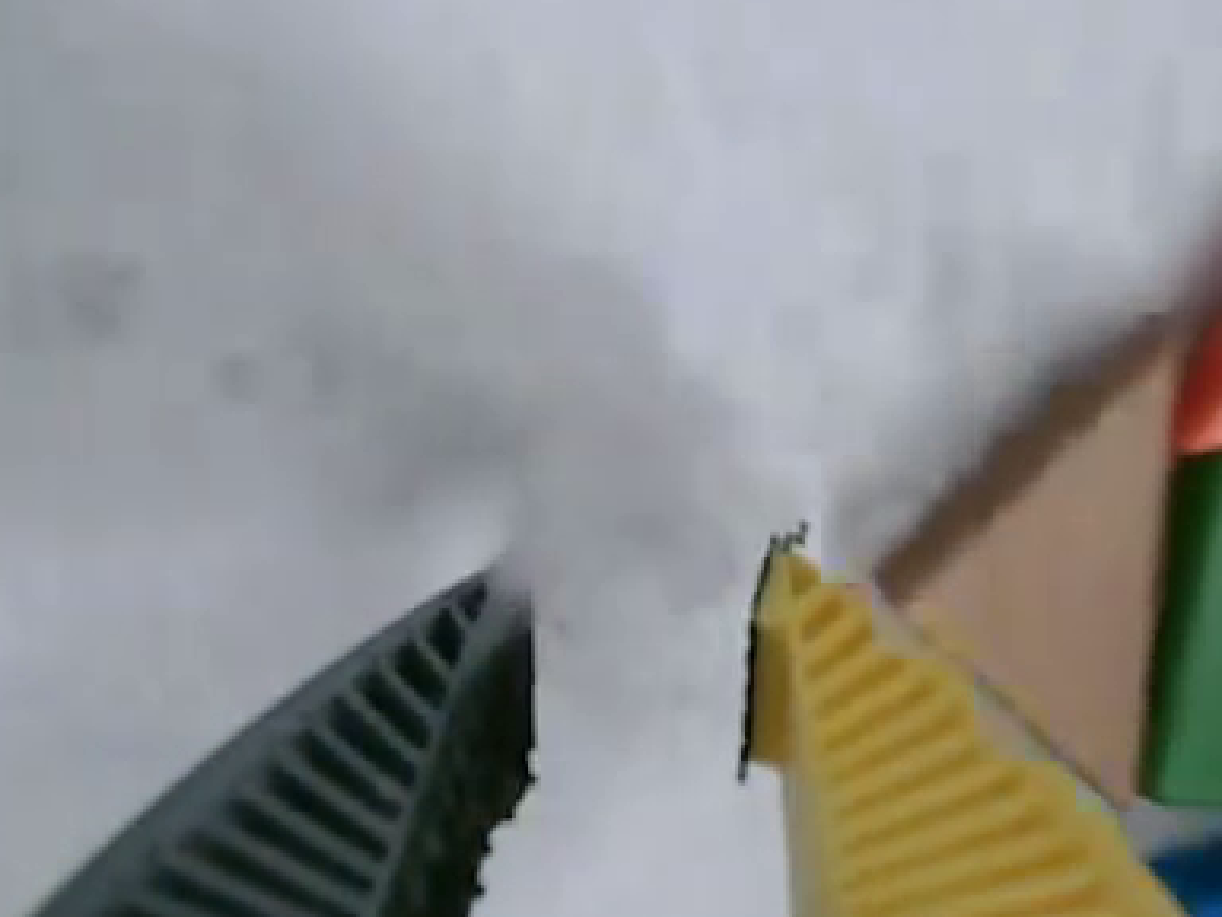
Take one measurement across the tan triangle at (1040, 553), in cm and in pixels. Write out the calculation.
Actual size ≈ 2.2 cm
Opposite edges: (909, 538), (1159, 567)
Size in the image = √((1159 - 909)² + (567 - 538)²) = 252 px
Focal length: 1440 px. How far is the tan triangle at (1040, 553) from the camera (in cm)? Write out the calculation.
Distance from the camera = focal length × actual size / size in the image = 1440 × 2.2 / 252 = 12.6 cm
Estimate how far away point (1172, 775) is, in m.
0.135
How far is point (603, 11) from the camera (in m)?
0.120
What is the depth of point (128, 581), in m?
0.138
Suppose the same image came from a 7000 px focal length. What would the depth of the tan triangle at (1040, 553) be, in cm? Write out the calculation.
Distance from the camera = focal length × actual size / size in the image = 7000 × 2.2 / 252 = 61.1 cm
